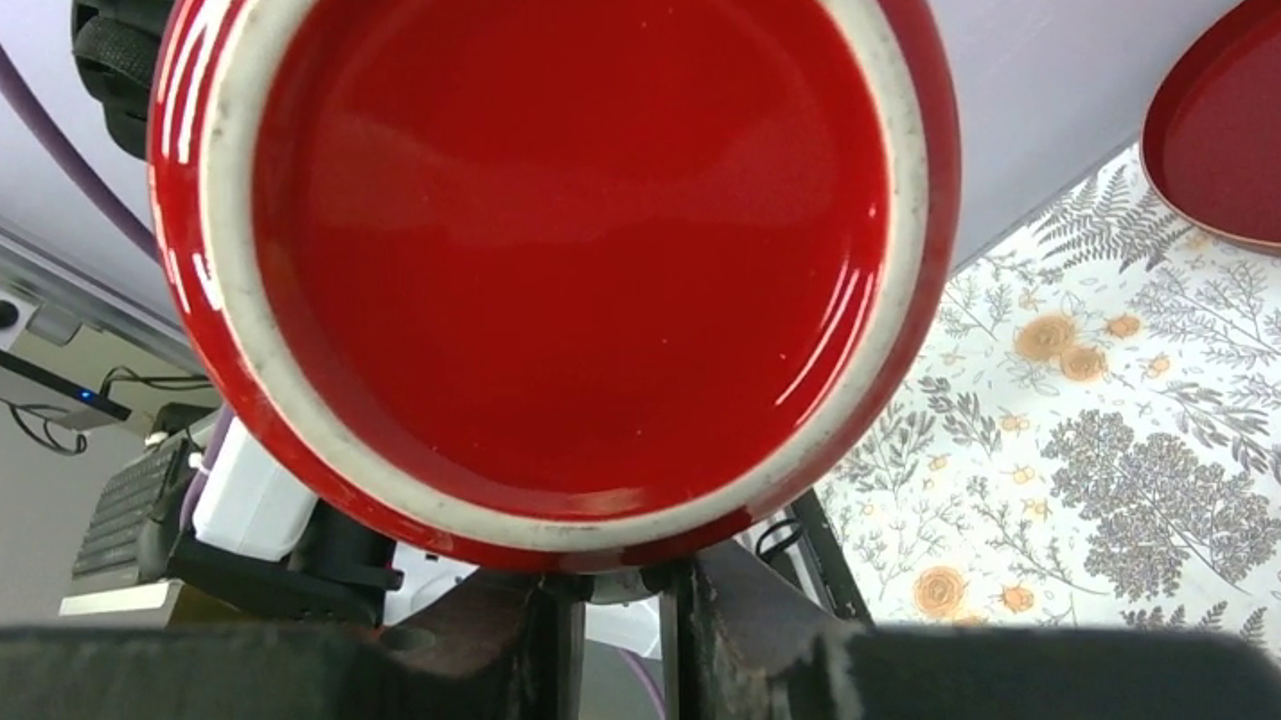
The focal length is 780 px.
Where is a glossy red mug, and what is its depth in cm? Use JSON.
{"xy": [556, 180], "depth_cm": 8.7}
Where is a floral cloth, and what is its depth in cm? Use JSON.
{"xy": [1111, 473], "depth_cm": 52.6}
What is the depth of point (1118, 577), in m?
0.49
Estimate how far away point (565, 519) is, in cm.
9.0
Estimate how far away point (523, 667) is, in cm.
6.8
